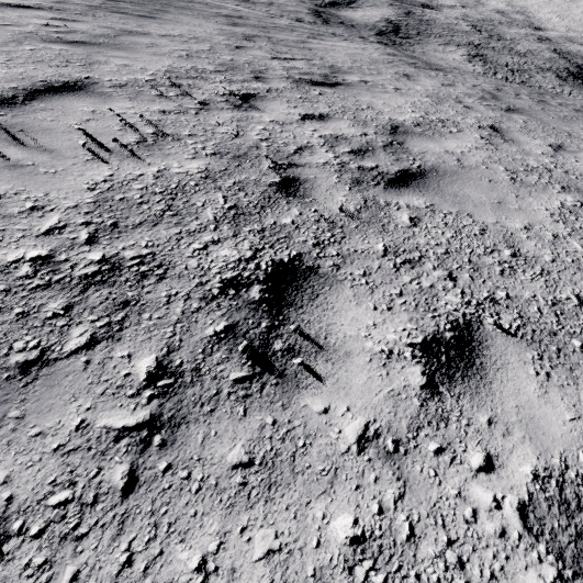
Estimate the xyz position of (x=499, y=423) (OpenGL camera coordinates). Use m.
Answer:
(0.97, -0.62, -1.55)

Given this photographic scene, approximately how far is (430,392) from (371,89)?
698 centimetres

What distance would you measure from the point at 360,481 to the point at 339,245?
163cm

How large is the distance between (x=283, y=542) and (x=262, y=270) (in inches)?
57.2

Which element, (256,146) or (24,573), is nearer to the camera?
(24,573)

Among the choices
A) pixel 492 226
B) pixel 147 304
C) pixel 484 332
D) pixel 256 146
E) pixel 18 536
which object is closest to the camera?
pixel 18 536

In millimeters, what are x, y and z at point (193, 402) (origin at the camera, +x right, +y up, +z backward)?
(-408, -470, -1492)

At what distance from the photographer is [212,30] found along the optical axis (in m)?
9.45

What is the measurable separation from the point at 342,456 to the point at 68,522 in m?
0.94

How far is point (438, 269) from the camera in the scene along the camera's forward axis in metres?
2.45

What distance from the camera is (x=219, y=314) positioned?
6.21ft

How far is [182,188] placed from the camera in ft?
9.29

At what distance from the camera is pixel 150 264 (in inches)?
83.7

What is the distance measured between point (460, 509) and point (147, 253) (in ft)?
6.76

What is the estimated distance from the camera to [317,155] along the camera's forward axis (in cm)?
380

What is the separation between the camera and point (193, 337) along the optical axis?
69.2 inches

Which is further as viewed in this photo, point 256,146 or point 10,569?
point 256,146

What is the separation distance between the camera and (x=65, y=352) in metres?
1.61

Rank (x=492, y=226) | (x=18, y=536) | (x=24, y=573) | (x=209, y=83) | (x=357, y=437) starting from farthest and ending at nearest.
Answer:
(x=209, y=83) → (x=492, y=226) → (x=357, y=437) → (x=18, y=536) → (x=24, y=573)

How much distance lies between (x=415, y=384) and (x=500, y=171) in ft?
12.4

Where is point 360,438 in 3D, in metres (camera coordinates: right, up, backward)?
(0.29, -0.62, -1.43)

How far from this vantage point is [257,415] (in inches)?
57.9

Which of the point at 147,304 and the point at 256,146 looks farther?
the point at 256,146
